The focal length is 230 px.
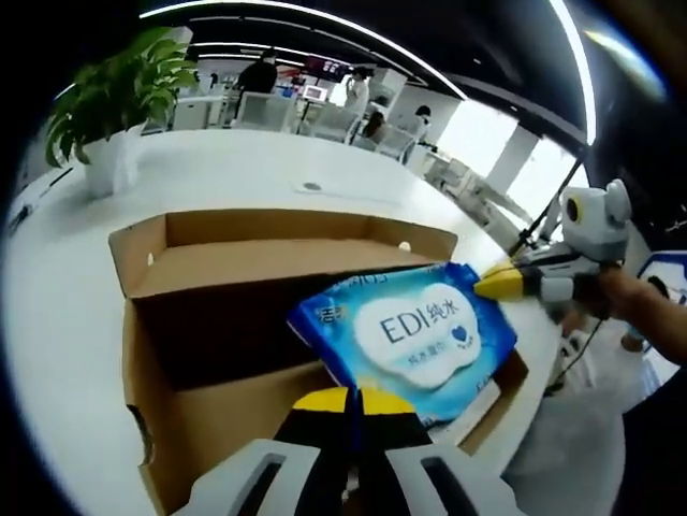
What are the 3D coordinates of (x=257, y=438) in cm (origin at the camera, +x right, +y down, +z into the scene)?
(-7.5, 11.9, 13.1)

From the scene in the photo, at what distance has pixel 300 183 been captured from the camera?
460mm

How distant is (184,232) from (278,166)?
0.38 metres

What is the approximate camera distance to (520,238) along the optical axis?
2.822ft

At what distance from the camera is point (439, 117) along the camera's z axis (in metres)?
4.04

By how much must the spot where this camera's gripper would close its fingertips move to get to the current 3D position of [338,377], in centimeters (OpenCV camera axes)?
(-0.7, 0.1, -1.0)

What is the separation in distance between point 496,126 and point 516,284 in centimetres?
518.8

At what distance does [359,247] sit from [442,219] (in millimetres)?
484

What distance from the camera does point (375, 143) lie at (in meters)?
2.56

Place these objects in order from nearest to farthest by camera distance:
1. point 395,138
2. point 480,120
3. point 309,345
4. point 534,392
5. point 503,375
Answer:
point 309,345, point 503,375, point 534,392, point 395,138, point 480,120

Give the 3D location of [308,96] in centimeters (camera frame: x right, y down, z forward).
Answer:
(-62.6, -246.1, 222.1)

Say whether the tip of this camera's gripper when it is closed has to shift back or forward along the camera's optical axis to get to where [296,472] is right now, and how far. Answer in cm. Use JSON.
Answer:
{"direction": "back", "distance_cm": 8.1}

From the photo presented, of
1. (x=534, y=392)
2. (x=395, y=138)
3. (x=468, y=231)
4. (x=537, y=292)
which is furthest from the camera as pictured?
(x=395, y=138)

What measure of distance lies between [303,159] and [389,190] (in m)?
0.28

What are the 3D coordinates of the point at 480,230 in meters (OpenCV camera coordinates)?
(0.490, -0.200, 0.780)

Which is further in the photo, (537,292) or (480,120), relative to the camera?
(480,120)

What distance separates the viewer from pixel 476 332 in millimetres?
167

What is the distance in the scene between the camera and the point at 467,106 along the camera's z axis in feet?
11.42

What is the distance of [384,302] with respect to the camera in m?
0.16

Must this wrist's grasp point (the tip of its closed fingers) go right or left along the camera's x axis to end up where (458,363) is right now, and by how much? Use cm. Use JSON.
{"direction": "right", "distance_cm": 7.6}

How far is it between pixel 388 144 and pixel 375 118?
51.8 centimetres

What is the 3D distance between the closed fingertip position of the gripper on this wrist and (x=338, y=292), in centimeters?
4.9

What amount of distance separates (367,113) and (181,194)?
351.5 centimetres

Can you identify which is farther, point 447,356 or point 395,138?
point 395,138

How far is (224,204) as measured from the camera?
314mm

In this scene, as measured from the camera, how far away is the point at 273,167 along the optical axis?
482 millimetres

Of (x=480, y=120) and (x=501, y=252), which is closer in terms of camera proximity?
(x=501, y=252)
